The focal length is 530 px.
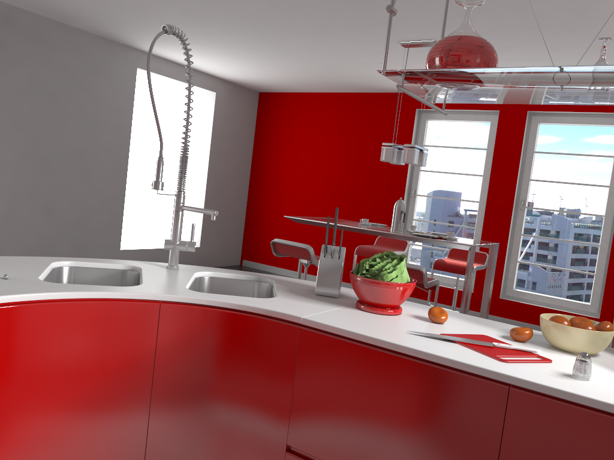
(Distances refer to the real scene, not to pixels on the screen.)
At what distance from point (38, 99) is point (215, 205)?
9.18 ft

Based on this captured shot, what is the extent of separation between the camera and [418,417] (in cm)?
138

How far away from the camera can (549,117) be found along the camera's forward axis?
582 centimetres

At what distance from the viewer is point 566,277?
5.75 meters

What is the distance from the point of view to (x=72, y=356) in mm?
1582

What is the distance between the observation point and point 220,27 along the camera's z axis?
4738 millimetres

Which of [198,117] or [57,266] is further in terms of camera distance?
[198,117]

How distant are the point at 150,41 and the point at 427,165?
3495mm

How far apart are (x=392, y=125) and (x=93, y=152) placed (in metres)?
3.55

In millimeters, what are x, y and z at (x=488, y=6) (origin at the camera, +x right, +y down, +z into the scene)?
(1205, -1479, 3520)

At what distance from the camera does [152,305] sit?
1.66 metres

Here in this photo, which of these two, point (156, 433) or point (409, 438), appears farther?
point (156, 433)

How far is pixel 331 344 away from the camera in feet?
5.01

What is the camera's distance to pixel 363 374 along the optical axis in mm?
1472

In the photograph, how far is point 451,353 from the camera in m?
1.39

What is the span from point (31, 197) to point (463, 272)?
4235 millimetres

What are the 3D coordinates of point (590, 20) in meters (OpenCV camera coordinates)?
(1.89, -1.40, 3.55)

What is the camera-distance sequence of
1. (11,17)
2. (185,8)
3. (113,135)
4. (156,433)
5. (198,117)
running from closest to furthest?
(156,433)
(185,8)
(11,17)
(113,135)
(198,117)

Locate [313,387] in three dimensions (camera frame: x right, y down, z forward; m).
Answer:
(0.02, 0.46, 1.56)

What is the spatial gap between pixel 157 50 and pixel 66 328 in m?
5.05

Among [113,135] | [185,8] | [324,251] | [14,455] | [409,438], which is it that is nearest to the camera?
[409,438]

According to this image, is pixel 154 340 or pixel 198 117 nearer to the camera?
pixel 154 340

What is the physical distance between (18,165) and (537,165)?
17.7ft
